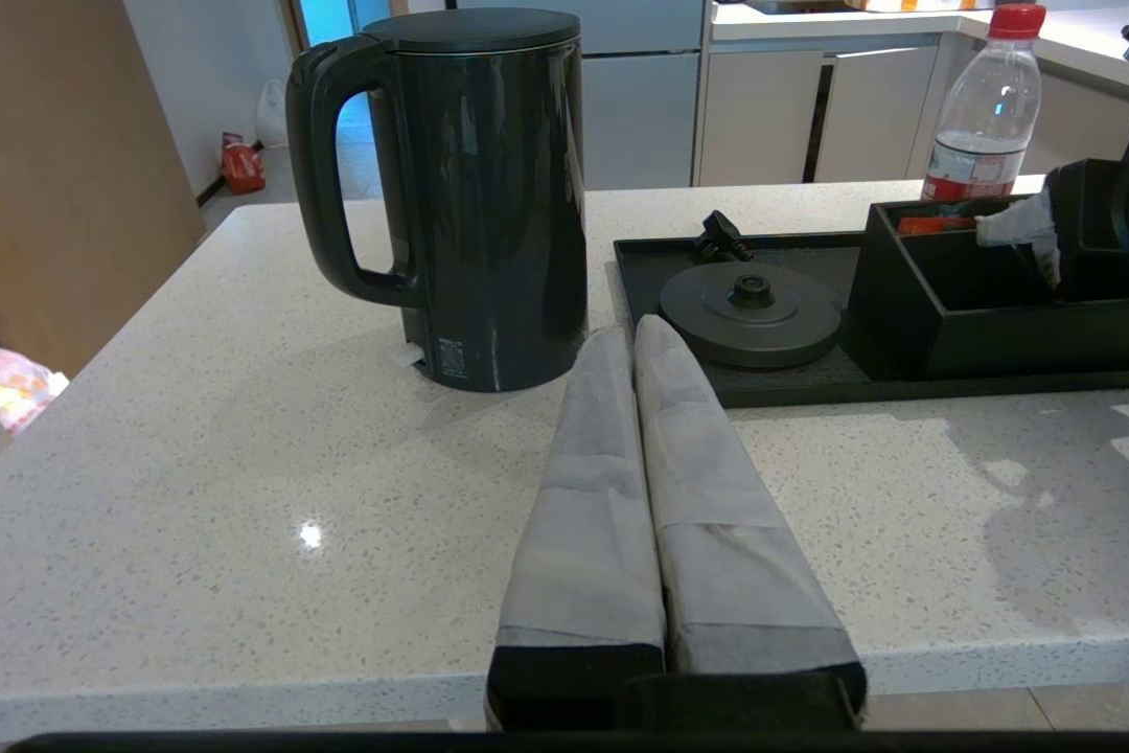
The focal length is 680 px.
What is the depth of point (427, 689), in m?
0.314
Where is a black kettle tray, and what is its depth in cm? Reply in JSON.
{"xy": [852, 374], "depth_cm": 48.4}
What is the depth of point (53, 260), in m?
1.879
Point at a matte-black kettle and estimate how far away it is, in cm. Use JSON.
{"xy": [466, 74], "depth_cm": 36.0}
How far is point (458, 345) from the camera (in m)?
0.460
